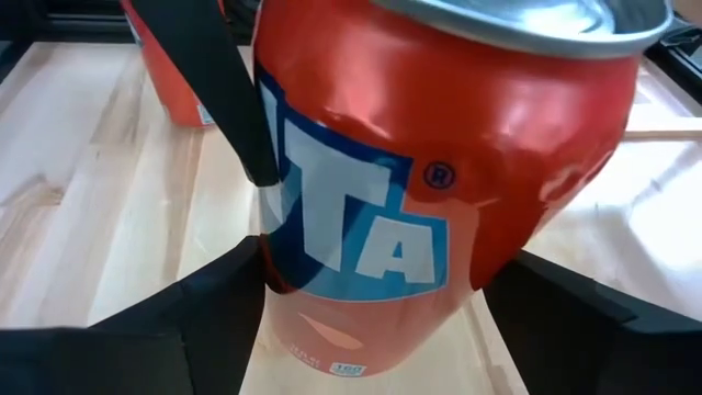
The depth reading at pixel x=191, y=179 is 27.3 cm.
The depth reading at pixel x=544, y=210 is 6.4 cm.
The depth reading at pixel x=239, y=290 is 8.0 cm.
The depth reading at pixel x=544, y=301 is 7.6 cm.
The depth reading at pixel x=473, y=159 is 5.6 cm.
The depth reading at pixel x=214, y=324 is 6.9 cm.
